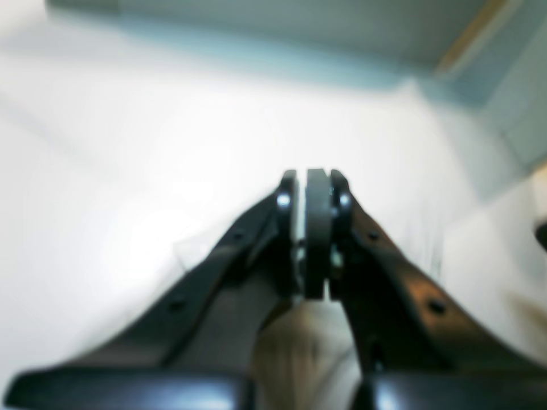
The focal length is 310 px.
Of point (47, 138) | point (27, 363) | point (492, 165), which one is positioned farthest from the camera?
point (492, 165)

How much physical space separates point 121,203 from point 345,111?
15.40 inches

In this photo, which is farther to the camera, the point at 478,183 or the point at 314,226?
the point at 478,183

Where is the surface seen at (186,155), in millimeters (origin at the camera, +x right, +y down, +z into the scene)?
(-117, -68, 437)

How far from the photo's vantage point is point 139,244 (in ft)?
1.187

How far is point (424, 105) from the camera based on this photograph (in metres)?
0.622

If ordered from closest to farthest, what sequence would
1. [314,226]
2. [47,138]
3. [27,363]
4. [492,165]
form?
[314,226], [27,363], [47,138], [492,165]

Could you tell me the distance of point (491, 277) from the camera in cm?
44.3

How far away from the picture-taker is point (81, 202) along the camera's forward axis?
1.223 feet

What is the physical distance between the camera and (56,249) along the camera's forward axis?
13.44 inches

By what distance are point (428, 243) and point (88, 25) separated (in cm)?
63.2

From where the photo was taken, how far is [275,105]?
52.4 centimetres

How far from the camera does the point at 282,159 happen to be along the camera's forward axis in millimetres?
467

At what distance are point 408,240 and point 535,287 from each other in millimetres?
234

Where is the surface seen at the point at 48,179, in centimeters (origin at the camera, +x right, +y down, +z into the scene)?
(-25.2, -2.9, 37.7)

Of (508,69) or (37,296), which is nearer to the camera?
(37,296)

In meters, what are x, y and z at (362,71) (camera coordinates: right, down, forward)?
(0.186, -0.277, 0.628)

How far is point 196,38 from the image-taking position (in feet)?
1.849

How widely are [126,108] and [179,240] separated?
0.216 meters

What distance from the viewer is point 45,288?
1.050 ft

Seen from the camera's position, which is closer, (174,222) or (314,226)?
(314,226)

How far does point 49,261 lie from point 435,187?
54.3 cm

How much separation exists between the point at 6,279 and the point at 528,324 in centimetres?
64.4
